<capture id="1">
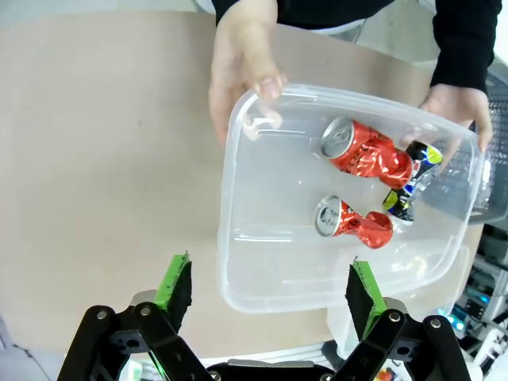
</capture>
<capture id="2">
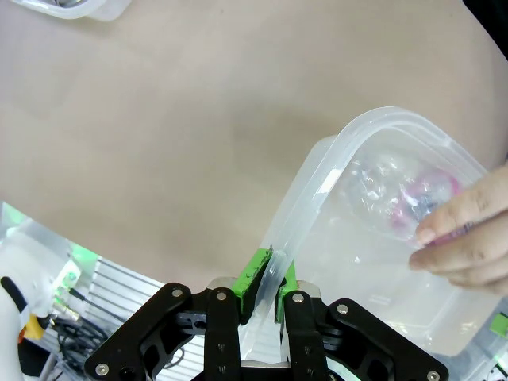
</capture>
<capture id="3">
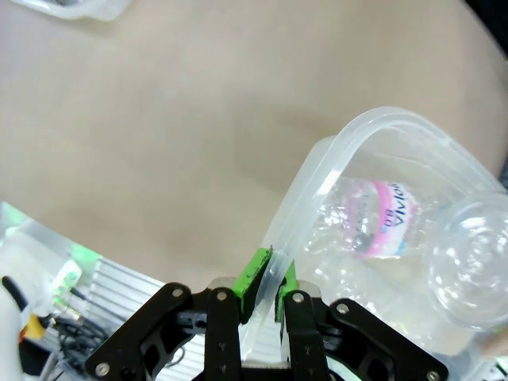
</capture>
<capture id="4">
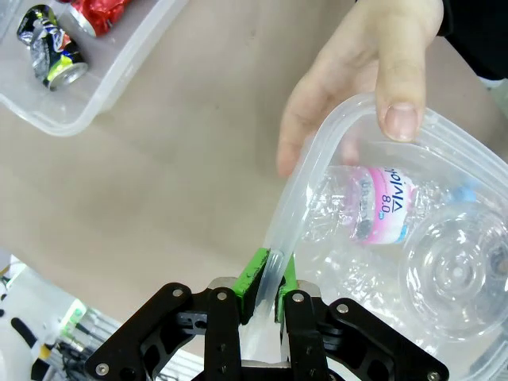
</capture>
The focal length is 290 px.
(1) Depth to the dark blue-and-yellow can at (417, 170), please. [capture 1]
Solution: ~297 mm
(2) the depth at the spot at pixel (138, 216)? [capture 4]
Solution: ~329 mm
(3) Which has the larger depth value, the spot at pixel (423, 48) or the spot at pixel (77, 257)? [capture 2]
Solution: The spot at pixel (77, 257)
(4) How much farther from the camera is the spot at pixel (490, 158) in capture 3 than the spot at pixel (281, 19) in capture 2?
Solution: 95 mm
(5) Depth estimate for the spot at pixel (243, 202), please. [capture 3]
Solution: ~347 mm
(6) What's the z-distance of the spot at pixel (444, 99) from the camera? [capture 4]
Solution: ~317 mm
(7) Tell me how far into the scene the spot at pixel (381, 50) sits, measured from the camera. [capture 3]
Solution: ~311 mm
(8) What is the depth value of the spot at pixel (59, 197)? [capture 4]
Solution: ~314 mm
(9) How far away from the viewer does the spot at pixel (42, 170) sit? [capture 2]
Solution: ~299 mm
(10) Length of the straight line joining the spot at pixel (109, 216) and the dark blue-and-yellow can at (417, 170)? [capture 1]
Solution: ~424 mm
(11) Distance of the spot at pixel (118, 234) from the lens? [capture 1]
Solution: ~405 mm
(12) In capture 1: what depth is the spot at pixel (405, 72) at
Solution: ~470 mm
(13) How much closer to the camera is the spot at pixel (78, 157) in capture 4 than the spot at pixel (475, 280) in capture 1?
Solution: 1390 mm
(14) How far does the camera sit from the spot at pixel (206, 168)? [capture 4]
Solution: ~320 mm
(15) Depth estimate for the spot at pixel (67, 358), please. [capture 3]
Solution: ~508 mm
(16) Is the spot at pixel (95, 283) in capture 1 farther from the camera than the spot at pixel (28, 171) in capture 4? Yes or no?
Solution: Yes
